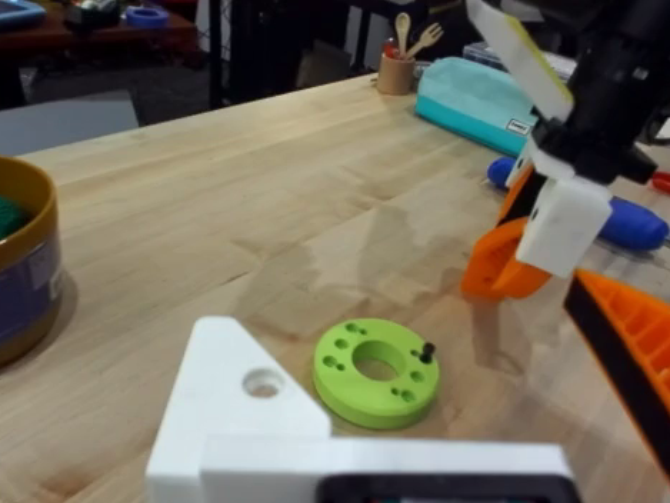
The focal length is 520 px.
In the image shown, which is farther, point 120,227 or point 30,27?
point 30,27

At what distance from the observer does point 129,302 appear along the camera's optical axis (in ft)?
1.293

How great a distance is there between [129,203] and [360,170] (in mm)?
264

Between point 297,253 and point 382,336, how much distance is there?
13.1 cm

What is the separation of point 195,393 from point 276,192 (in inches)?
18.98

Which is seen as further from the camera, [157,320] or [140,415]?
[157,320]

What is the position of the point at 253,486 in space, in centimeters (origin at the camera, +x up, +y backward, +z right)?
(-3.1, -6.9, -1.1)

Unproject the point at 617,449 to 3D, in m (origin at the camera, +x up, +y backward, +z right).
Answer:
(-0.130, -0.341, 0.185)

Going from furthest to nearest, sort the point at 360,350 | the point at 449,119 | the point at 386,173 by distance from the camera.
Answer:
1. the point at 449,119
2. the point at 386,173
3. the point at 360,350

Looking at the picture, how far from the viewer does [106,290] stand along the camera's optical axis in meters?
0.402

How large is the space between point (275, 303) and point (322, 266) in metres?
0.065

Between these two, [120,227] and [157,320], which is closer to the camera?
[157,320]

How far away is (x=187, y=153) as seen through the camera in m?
0.604

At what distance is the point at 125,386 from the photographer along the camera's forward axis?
33.3cm

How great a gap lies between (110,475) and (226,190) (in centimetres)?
32.2

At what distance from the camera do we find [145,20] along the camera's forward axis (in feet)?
4.348

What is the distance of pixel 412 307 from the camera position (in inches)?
16.98

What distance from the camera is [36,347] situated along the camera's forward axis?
0.348m

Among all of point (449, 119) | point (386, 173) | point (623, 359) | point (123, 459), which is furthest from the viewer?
point (449, 119)

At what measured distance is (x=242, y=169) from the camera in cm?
59.1

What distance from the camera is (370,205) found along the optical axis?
55.8 centimetres

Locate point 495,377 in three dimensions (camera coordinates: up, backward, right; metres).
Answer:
(-0.093, -0.382, 0.117)

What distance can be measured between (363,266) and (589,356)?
0.195 meters
